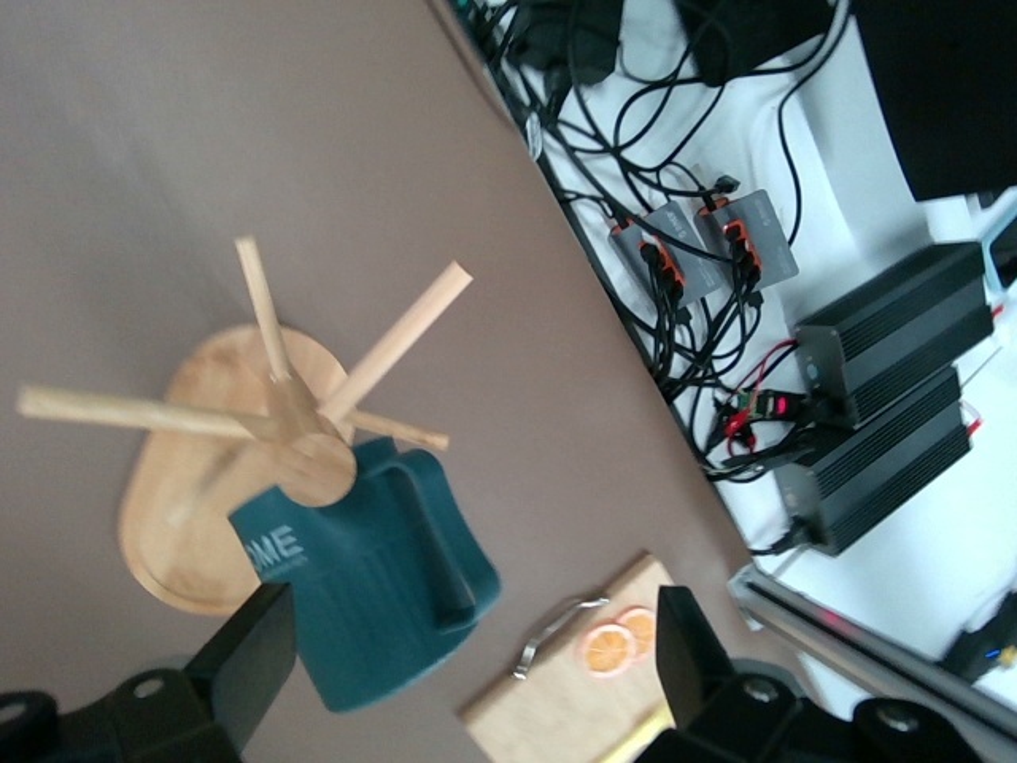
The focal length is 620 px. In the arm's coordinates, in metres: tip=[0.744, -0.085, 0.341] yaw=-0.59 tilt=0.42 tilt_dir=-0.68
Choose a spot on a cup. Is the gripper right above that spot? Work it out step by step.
Cup: at (374, 579)
Where the gripper would land: (415, 546)
Gap right in the image ≈ -0.017 m
Gap up in the image ≈ -0.008 m
Image right, in the arm's axes = (cos(yaw), sin(yaw)) = (cos(-0.59), sin(-0.59)) = (0.831, -0.556)
Image up, in the arm's axes = (-sin(yaw), cos(yaw)) = (0.556, 0.831)
Move = gap right * image right + gap up * image up = -0.017 * (0.831, -0.556) + (-0.008) * (0.556, 0.831) = (-0.019, 0.003) m
New position = tip + move = (0.744, -0.085) + (-0.019, 0.003) = (0.725, -0.082) m
Length of the move = sqrt((-0.019)^2 + 0.003^2) = 0.019 m
Lined up (within 0.02 m)? 0.019 < 0.02, so yes
